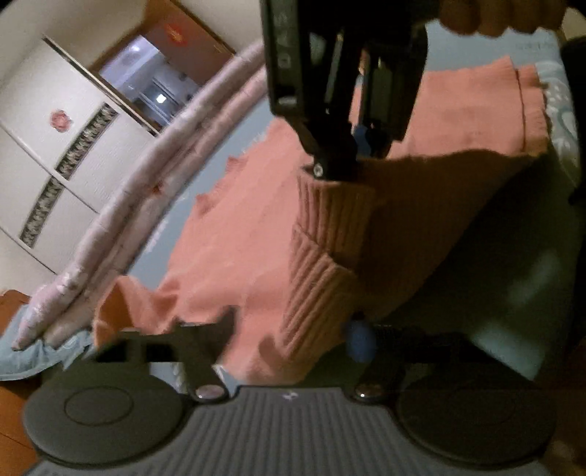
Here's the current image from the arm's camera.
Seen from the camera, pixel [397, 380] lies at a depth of 6.5 centimetres.
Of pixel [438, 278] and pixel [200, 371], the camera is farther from pixel [438, 278].
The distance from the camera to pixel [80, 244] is 77.7 centimetres.
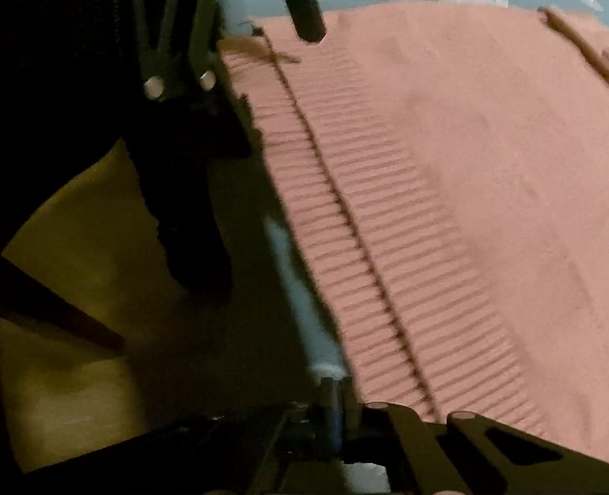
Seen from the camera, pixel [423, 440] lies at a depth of 6.9 centimetres.
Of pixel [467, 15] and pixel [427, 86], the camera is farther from pixel [467, 15].
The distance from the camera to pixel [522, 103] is 25.2 centimetres.
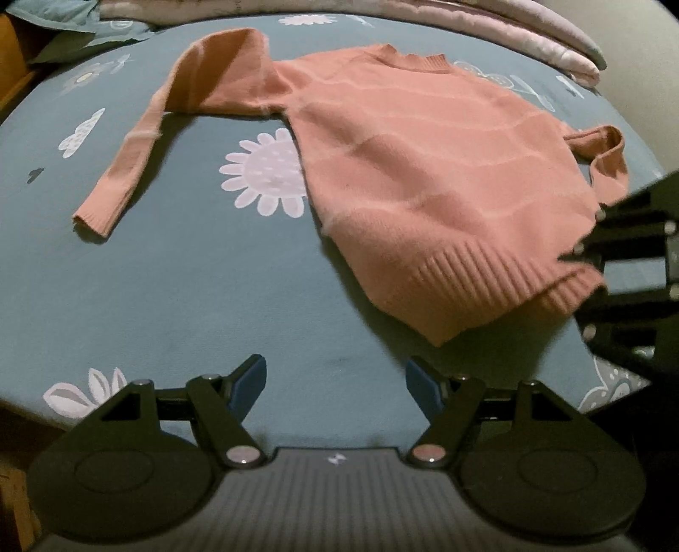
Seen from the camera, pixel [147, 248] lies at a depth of 26.1 centimetres.
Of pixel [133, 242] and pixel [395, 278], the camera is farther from pixel [133, 242].
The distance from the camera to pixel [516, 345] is 24.3 centimetres.
